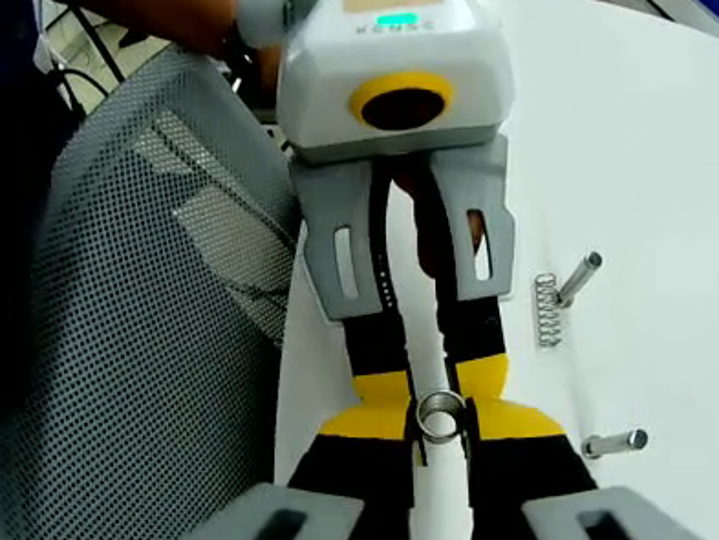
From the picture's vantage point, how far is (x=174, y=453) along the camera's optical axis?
193 millimetres

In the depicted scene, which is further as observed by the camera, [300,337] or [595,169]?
[595,169]

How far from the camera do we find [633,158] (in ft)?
1.005

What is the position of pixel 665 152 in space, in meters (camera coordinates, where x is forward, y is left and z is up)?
(0.307, -0.325, 0.120)

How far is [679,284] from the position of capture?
0.238 m

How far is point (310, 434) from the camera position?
22.6 centimetres

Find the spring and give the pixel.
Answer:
[439, 412]

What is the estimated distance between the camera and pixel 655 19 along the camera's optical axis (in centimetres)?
48.9

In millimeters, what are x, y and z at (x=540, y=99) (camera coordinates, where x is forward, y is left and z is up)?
(357, -192, 184)

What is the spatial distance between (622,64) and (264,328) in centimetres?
55.5

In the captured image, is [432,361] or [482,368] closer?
[482,368]

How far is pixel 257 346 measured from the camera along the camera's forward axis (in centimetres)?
27.5

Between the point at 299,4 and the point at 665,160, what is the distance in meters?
0.403

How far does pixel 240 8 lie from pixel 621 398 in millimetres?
291

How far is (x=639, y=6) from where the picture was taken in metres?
1.974

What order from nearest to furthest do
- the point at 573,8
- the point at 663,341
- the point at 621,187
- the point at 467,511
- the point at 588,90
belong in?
1. the point at 467,511
2. the point at 663,341
3. the point at 621,187
4. the point at 588,90
5. the point at 573,8

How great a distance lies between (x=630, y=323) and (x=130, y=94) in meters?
0.370

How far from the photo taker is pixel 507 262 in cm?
13.4
